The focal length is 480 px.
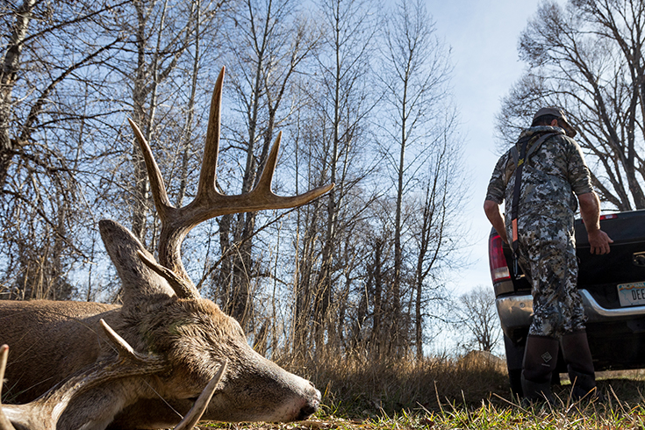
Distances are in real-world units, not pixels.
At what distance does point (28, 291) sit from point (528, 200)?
6077 millimetres

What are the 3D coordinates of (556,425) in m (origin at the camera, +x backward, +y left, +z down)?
(-2.45, -1.31, 1.18)

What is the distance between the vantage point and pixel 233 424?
3254 millimetres

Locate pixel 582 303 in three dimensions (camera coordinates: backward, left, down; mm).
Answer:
(-4129, -2424, 822)

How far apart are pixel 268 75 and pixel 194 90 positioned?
10.4 feet

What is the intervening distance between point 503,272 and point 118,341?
3.72m

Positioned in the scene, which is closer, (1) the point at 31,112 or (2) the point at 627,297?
(2) the point at 627,297

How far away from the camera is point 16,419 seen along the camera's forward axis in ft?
6.49

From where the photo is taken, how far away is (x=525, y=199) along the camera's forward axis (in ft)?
14.5

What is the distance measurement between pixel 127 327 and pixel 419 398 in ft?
11.0

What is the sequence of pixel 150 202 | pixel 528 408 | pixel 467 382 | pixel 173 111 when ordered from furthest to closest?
pixel 173 111 > pixel 150 202 > pixel 467 382 > pixel 528 408

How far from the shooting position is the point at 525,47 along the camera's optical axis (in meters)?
23.9

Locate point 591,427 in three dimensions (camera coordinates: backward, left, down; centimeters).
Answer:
(-228, -142, 112)

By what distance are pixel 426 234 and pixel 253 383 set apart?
51.6 feet

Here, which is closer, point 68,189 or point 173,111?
point 68,189

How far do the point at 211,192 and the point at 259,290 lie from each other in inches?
146

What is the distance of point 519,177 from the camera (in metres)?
4.60

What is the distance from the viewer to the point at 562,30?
912 inches

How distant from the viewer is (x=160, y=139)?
13.6m

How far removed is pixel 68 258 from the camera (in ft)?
24.2

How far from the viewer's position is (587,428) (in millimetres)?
2252

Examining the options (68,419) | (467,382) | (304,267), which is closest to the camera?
(68,419)

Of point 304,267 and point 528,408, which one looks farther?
point 304,267
